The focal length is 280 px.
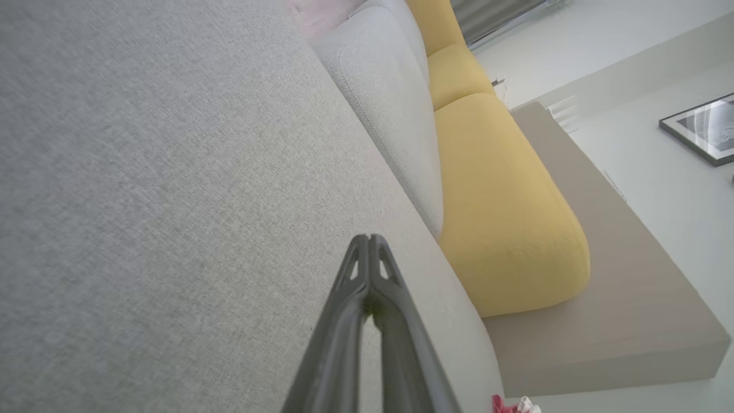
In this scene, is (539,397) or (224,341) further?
(539,397)

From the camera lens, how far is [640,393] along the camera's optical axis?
0.779 metres

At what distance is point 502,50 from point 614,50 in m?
1.109

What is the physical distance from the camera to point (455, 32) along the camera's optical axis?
2.400 meters

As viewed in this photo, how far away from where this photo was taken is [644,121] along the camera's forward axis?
146.7 cm

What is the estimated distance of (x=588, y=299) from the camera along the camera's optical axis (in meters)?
0.813

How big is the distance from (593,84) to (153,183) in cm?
219.5

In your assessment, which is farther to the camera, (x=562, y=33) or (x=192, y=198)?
(x=562, y=33)

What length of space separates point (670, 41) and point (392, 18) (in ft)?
5.066

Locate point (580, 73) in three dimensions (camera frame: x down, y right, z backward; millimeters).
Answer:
(-868, 1277, -1623)

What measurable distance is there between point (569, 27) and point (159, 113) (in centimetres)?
300.6

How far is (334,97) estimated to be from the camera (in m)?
0.363

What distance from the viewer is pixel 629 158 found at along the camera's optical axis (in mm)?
1360

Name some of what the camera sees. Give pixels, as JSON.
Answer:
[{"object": "garment", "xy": [508, 405]}]

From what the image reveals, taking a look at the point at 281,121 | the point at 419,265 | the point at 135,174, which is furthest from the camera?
the point at 419,265

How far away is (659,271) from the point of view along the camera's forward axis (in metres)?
0.756

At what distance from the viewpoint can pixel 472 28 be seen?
3081 millimetres

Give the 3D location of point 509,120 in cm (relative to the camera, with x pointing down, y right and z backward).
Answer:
(-43.2, 62.6, -121.6)
